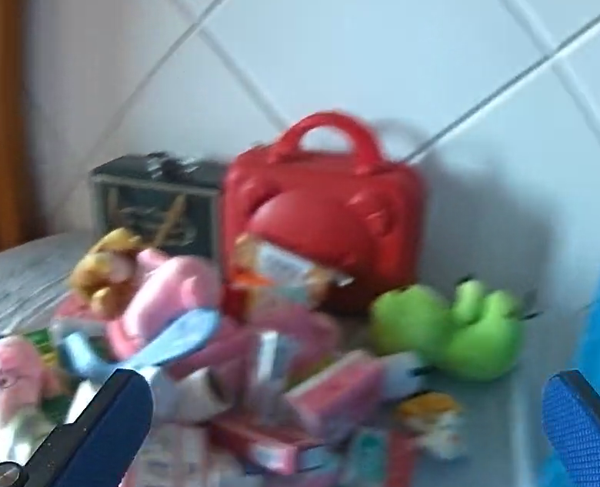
I want to know how far point (452,345) is from the camera. (Unit: metres)

0.547

In three-dimensional space, how far apart are point (338,28) and point (181,457)? (Unit: metres)

0.614

How far into the scene is point (373,222), counting from the camera? (Unit: metres)

0.634

Find which of point (338,28) and point (446,261) lies farther from the camera.

point (446,261)

For the log: distance between point (446,261) and point (280,48)? (Unit: metres)

0.457

What is the distance between the camera and point (181,457)? (Unit: metres)

0.374

Please report the distance between the lens and point (280,48). (Unit: metres)

0.701

